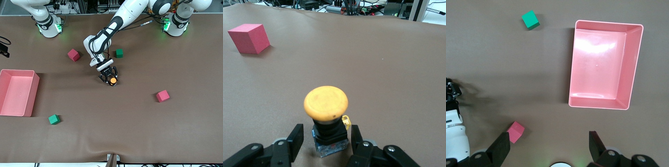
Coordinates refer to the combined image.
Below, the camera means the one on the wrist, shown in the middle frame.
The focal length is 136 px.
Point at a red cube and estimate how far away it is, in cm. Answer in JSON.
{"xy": [249, 38], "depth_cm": 32.8}
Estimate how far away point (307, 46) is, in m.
0.380
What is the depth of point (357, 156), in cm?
9.1
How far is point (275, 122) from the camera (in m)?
0.192
